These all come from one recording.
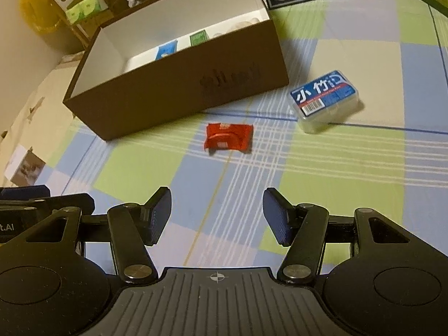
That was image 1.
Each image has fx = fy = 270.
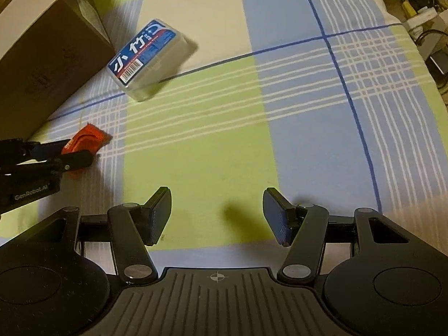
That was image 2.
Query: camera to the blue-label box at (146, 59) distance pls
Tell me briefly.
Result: About 26.9 centimetres from the camera.
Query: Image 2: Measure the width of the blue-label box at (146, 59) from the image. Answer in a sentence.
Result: My estimate is 8.5 centimetres.
